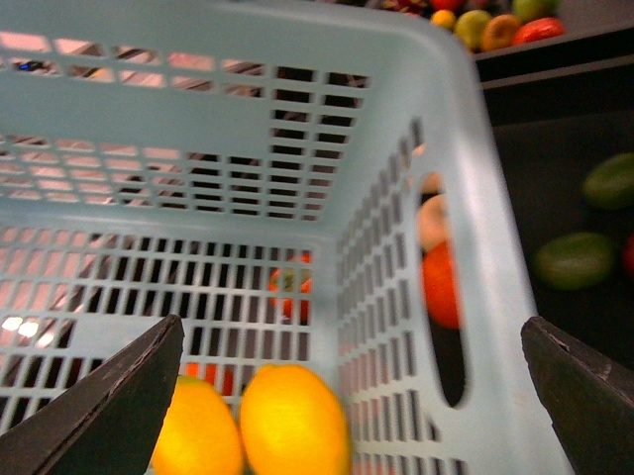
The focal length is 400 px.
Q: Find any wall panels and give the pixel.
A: can't see any wall panels
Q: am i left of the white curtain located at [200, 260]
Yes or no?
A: not found
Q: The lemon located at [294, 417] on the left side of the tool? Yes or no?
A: yes
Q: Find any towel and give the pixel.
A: not visible
